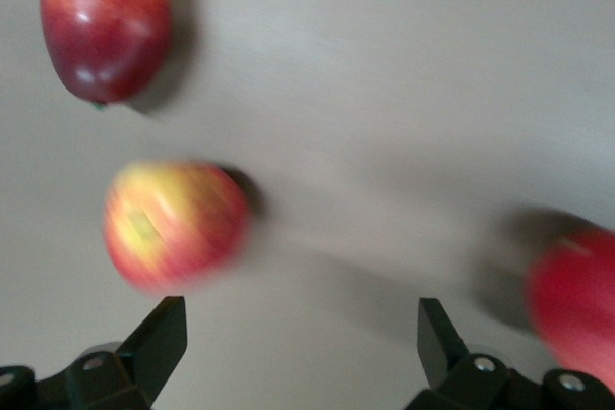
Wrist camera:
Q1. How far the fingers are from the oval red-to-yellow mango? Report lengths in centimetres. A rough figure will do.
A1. Looks like 17 cm.

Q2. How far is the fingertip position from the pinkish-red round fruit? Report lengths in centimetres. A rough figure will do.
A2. It measures 14 cm.

